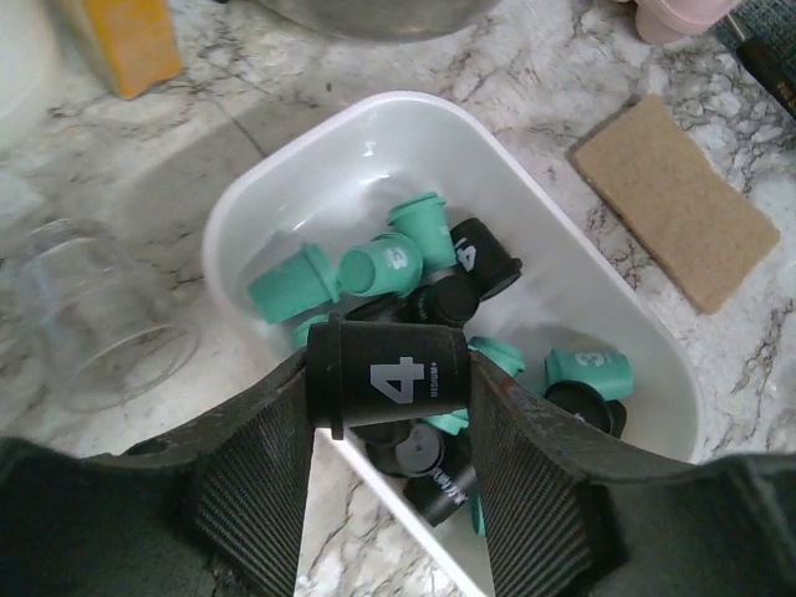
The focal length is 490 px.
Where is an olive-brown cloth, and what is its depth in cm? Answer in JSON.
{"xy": [705, 235], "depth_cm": 35.0}
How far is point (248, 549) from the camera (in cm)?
7.5
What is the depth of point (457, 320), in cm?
24.7
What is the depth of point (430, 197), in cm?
27.0
